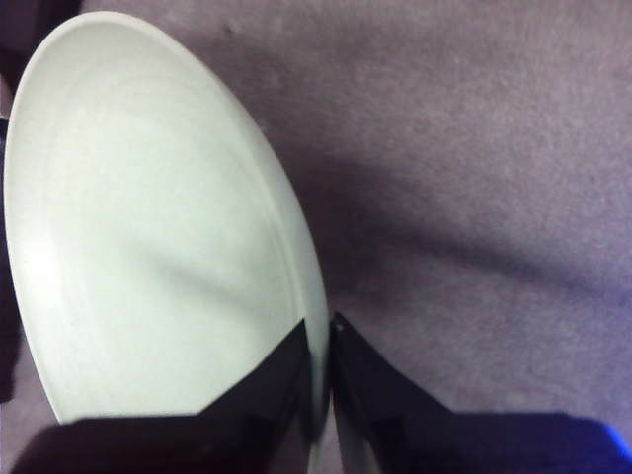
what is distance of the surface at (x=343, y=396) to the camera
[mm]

Approximately 98 millimetres.

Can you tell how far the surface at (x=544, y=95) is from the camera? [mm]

Approximately 173 millimetres.

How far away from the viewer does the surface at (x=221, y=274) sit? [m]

Approximately 0.167 metres.

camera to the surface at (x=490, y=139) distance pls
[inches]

Approximately 7.1 inches.

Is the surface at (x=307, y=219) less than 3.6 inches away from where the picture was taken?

Nope.

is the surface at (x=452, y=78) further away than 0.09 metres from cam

Yep.

